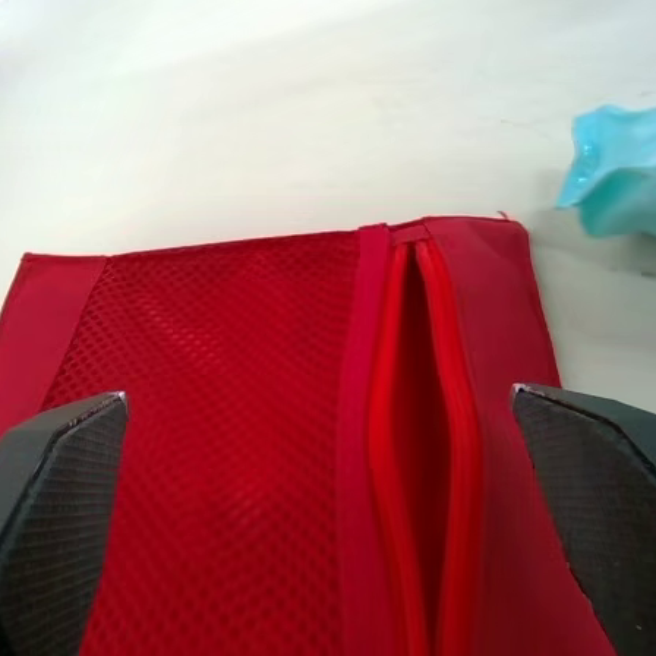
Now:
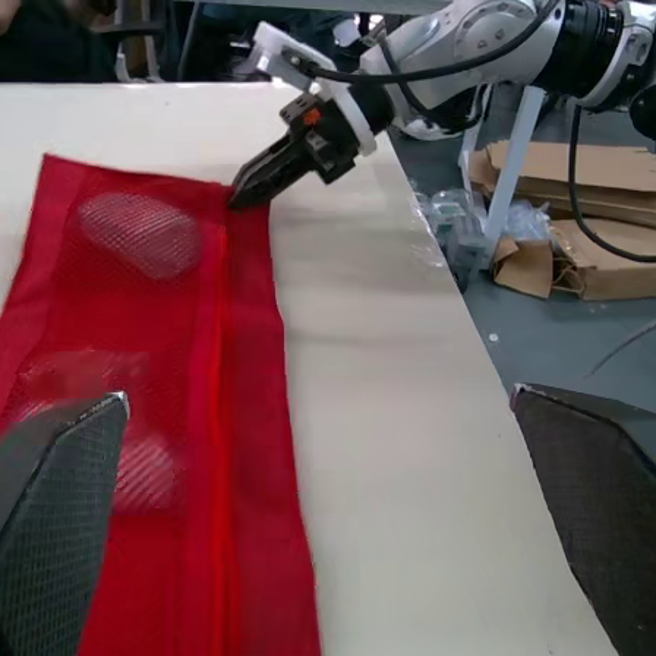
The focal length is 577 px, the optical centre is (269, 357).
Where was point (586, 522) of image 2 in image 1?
on the gripper
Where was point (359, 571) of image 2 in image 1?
out of view
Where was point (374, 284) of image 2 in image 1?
out of view
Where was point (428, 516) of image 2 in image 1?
out of view
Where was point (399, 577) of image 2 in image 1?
out of view
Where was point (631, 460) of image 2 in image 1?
on the gripper
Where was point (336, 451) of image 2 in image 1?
out of view
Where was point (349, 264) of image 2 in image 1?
out of view
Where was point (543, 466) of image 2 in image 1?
on the gripper
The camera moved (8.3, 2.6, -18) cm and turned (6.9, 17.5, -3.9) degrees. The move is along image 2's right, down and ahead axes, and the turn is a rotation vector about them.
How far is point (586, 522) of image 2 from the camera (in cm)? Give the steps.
Match in image 1: it moves with the camera, so can't triangulate
Depth by eye ≈ 7.9 cm
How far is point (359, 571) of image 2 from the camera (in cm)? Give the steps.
Match in image 1: out of view, so can't triangulate
Depth by eye ≈ 25.2 cm
